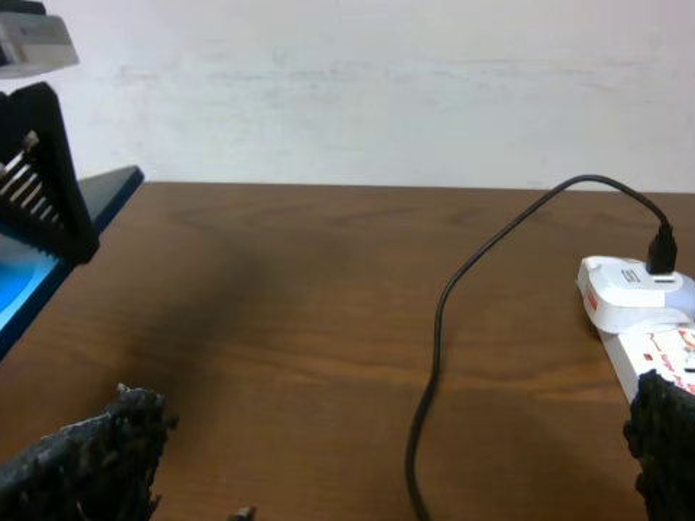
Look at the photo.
**Question:** Determine the left-right offset of the black plug from the fingertips. Reply in plain English.
**Answer:** About 7.6 inches right, I think.

**Question:** How far do I shift left or right to line up with the small white adapter seen at (x=640, y=304)? Reply in plain English.
**Answer:** About 6.8 inches right.

**Question:** How much approach distance remains between the fingertips and the black plug? Reply in plain English.
**Answer:** About 9.0 inches along the axis.

**Question:** Along the direction of approach, how far does the small white adapter seen at (x=640, y=304) lie ahead of the tips? Reply in plain English.
**Answer:** I'd say 8.1 inches.

